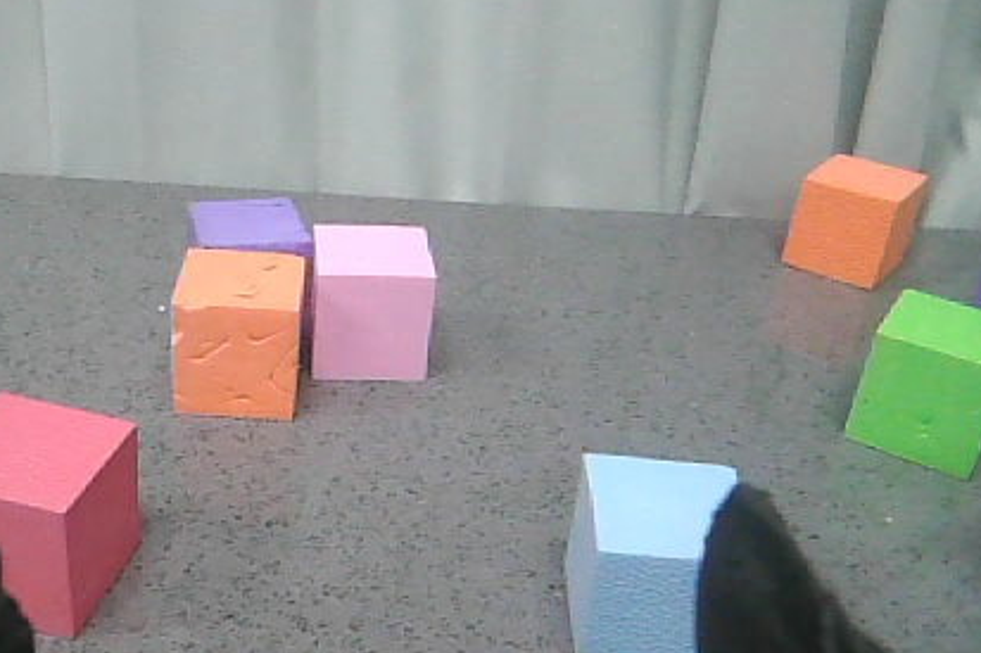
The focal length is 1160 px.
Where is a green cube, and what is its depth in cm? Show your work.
Position in the image: (941, 362)
Edge pixels: (908, 460), (962, 305)
Span in the image = sqrt((962 - 908)**2 + (460 - 305)**2) = 164 px
Physical span ~ 8.1 cm
Distance = focal length * physical span / span in the image = 1160 * 8.1 / 164 = 57.3 cm
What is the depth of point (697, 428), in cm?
59.0
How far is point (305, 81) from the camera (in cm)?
77.8
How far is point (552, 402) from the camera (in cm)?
60.1
